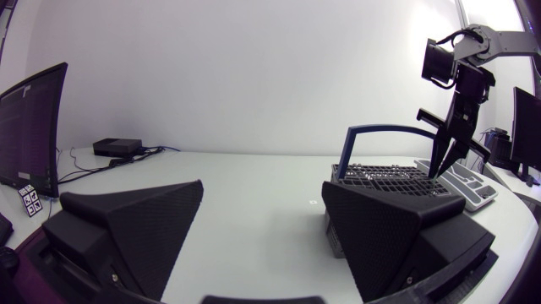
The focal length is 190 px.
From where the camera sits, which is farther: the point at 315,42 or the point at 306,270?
the point at 315,42

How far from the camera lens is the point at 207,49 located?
70.9 centimetres

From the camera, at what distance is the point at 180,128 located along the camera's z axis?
788 mm

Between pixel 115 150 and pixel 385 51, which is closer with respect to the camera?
pixel 115 150

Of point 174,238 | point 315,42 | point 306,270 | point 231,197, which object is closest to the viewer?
point 174,238

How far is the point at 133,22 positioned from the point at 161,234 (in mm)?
1032

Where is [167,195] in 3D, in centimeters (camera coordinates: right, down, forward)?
(-3.9, 2.4, 7.0)

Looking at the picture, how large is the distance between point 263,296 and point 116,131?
3.255ft

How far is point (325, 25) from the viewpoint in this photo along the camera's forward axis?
2.253 feet

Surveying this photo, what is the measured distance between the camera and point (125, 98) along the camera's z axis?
74.4 centimetres

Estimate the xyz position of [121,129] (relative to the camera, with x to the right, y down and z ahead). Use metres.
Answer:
(-0.716, -0.041, 0.780)

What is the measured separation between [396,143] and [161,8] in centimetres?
134.2

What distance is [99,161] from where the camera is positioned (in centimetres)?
58.1

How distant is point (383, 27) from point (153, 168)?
1.17 meters

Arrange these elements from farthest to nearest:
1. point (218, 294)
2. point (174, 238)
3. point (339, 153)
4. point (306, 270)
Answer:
1. point (339, 153)
2. point (306, 270)
3. point (218, 294)
4. point (174, 238)

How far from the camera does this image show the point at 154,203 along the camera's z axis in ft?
0.20

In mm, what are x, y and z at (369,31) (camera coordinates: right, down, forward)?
(497, -492, 687)

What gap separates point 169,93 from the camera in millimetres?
749

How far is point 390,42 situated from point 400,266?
1.02 meters

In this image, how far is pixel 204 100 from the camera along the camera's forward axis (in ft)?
2.50

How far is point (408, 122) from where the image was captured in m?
0.79

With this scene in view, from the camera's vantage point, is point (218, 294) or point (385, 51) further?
point (385, 51)

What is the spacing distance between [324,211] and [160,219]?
40.7cm
